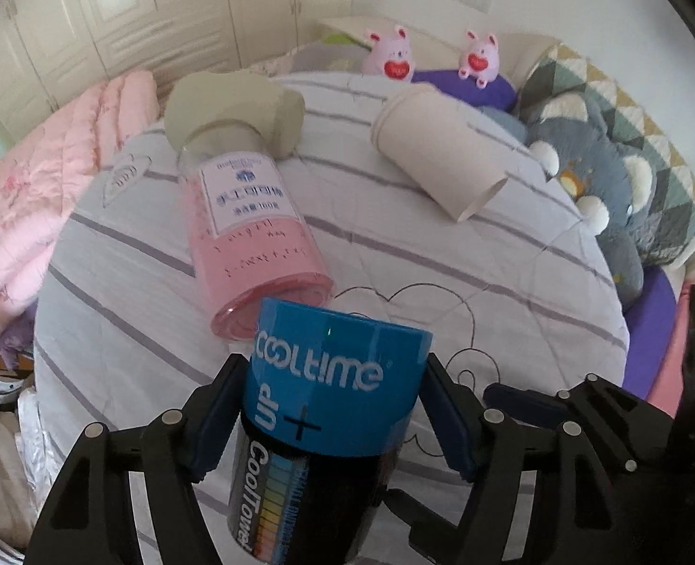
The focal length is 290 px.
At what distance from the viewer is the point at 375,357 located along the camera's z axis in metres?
0.08

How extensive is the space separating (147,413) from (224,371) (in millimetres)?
101

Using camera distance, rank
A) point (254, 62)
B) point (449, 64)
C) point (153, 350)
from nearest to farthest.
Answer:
point (153, 350) → point (449, 64) → point (254, 62)

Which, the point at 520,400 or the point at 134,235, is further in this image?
the point at 134,235

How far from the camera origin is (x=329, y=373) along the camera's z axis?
7.7 centimetres

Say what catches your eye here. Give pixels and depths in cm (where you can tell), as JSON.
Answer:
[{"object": "pink bottle", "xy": [252, 240], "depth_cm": 12.1}, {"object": "white paper cup", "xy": [441, 155], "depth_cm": 17.4}, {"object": "pink quilt", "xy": [29, 193]}, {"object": "round striped table", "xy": [503, 273], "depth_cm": 19.0}]

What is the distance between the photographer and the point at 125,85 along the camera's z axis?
2.392ft

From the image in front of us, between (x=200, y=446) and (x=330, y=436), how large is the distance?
37mm

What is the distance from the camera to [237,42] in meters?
1.20

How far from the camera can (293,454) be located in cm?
7.5

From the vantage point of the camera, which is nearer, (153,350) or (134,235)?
(153,350)

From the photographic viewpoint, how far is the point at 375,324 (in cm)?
8.0

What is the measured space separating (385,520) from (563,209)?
0.979 ft

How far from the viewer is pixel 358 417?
77mm

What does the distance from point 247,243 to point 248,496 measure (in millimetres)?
102

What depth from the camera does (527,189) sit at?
9.05 inches

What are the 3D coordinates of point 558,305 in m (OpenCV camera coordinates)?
(0.162, 0.017, 0.181)

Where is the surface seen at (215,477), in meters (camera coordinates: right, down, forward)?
(-0.072, 0.110, 0.125)
